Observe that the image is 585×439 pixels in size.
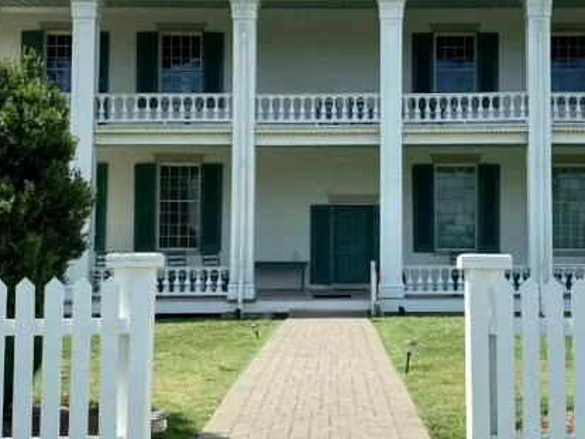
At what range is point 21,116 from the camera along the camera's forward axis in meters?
7.47

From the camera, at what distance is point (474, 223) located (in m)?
20.8

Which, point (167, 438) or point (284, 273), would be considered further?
point (284, 273)

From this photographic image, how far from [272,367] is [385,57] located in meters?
9.70

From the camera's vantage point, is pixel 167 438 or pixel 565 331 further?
pixel 167 438

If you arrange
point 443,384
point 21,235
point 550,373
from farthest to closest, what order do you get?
point 443,384, point 21,235, point 550,373

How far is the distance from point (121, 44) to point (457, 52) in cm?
842

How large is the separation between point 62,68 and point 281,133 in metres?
6.33

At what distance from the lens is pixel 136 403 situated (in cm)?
548

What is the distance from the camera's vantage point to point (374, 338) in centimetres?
1452

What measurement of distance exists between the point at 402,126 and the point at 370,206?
2.84m

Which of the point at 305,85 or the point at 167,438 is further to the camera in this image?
the point at 305,85

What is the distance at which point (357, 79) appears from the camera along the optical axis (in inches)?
855

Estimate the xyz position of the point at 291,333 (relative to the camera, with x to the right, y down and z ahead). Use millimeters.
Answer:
(-2, 1995, 15362)

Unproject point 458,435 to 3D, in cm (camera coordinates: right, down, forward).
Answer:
(136, 175, 703)

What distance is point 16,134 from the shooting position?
7.43 metres

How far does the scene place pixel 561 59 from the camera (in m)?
21.0

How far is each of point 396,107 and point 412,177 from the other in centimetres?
250

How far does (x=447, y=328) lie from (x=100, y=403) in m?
10.7

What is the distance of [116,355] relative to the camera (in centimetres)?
542

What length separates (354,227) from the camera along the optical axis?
21.3m

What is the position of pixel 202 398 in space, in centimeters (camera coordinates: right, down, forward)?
(-92, 185, 916)

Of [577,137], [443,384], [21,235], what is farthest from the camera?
[577,137]
